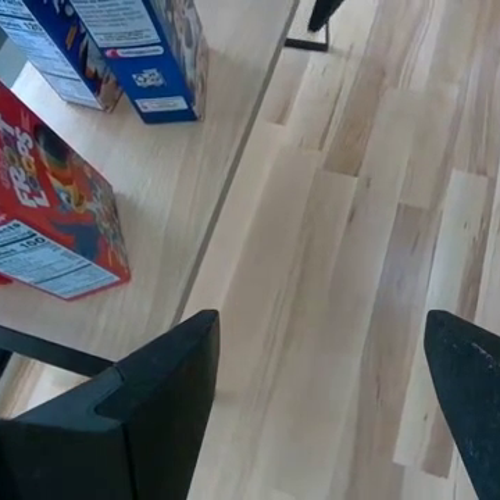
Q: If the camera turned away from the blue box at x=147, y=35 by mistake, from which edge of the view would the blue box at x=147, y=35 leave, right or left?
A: Left
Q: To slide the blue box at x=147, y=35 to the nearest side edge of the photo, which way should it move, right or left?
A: Left
